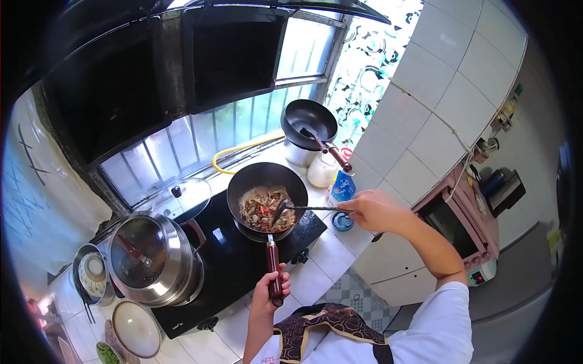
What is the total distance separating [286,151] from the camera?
0.941 meters

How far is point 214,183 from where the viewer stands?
76.1 centimetres

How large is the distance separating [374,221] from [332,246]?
43.4cm

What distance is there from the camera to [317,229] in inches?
25.80

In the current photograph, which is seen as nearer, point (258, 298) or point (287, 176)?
point (258, 298)

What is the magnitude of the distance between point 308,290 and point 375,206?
0.441 meters

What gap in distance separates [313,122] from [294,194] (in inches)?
16.32

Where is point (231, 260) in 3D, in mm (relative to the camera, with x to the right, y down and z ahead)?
(-371, 503, 1146)

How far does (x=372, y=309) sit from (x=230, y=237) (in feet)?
3.958

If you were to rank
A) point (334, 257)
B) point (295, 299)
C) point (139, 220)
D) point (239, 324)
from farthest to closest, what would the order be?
point (334, 257), point (295, 299), point (239, 324), point (139, 220)

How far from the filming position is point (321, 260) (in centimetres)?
64.6

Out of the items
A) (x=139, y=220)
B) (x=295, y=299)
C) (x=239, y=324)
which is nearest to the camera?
(x=139, y=220)

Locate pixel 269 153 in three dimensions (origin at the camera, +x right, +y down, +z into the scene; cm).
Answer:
(-8.6, -16.1, 91.6)

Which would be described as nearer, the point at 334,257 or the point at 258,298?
the point at 258,298

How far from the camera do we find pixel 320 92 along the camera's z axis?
0.900m

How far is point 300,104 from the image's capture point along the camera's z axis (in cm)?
84.5

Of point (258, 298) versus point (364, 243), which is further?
point (364, 243)

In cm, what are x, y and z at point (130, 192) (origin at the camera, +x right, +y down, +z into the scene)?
(-64.2, 2.7, 56.3)

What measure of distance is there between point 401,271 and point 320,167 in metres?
0.804

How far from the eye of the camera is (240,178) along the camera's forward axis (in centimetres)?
60.5

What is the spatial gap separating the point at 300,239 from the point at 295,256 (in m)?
0.065

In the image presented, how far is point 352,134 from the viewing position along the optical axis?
35.89 inches

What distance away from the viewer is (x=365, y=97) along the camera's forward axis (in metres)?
0.736
